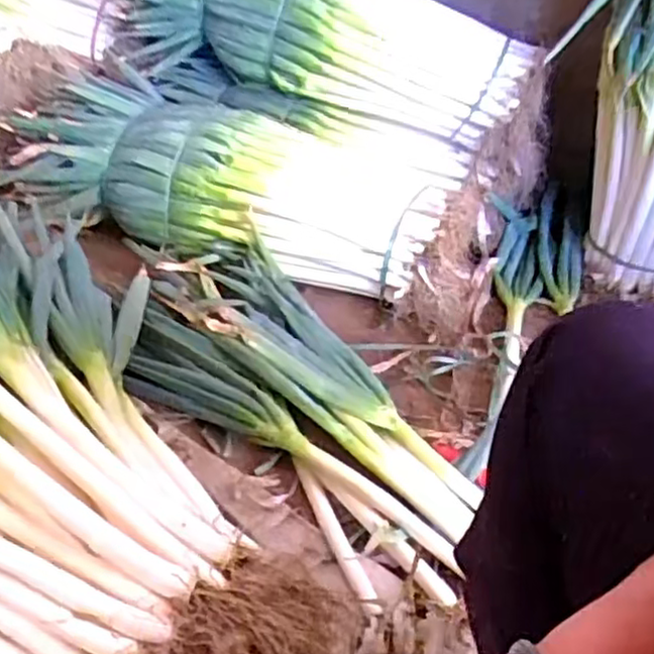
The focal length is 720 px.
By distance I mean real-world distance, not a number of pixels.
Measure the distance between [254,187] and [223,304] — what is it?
0.783 ft

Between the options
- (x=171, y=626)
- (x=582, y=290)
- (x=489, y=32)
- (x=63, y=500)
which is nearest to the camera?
(x=171, y=626)

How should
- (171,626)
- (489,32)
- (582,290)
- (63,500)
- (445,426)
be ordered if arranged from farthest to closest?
(582,290)
(489,32)
(445,426)
(63,500)
(171,626)

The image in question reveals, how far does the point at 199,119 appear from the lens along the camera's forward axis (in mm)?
1280

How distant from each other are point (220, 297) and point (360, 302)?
0.246 metres

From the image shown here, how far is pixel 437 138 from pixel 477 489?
722 millimetres

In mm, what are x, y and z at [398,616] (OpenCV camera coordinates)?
(68, 275, 688)

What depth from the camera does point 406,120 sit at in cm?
137.8

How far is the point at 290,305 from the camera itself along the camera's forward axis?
3.676 feet

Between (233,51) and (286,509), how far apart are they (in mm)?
898

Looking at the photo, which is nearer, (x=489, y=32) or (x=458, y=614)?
(x=458, y=614)

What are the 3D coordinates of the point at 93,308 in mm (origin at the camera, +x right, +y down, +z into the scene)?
(-314, -25, 968)

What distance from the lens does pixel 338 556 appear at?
0.865 meters

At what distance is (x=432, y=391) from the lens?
3.641ft

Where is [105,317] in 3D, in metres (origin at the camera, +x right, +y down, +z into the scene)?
(-0.303, -0.013, 0.985)

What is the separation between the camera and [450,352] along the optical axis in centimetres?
109.6

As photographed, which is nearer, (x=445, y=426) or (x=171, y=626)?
(x=171, y=626)

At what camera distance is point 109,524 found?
0.628 meters

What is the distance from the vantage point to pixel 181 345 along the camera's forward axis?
42.11 inches

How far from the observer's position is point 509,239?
4.301ft

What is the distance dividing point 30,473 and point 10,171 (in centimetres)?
83.7

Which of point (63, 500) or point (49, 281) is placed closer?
point (63, 500)

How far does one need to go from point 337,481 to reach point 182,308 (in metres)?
0.387
